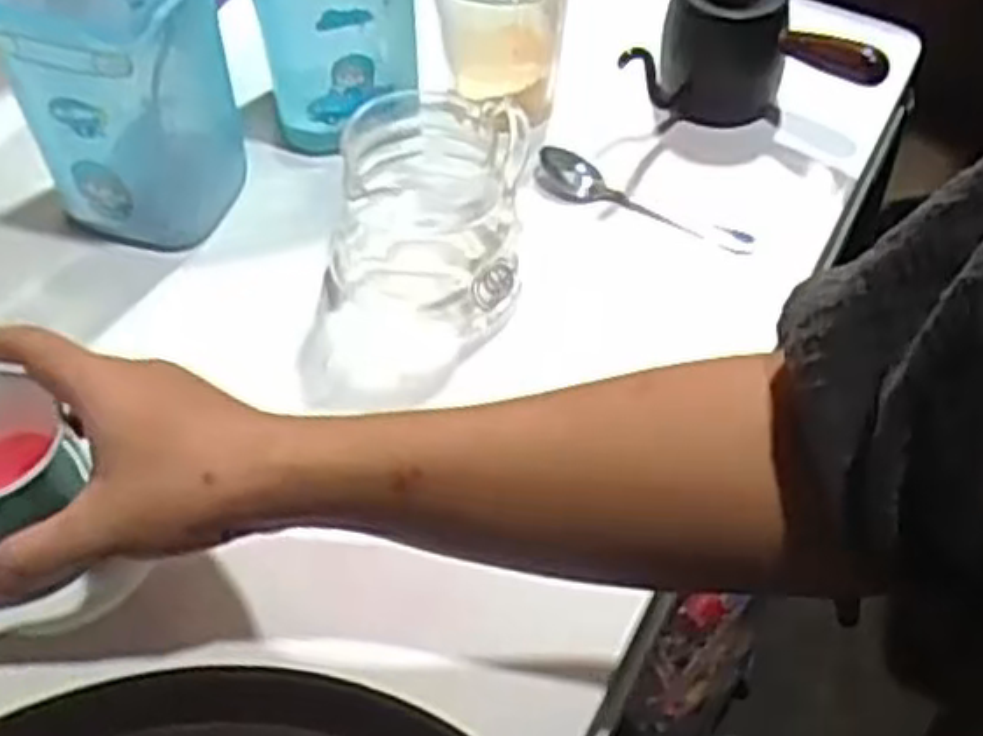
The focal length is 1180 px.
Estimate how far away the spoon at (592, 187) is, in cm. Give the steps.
Edges: (538, 154), (751, 253)
Actual size across the view: about 13.8 cm
Apparent size = sqrt((751 - 538)^2 + (253 - 154)^2) = 235 px
Distance = focal length * actual size / apparent size = 1180 * 13.8 / 235 = 69.3 cm
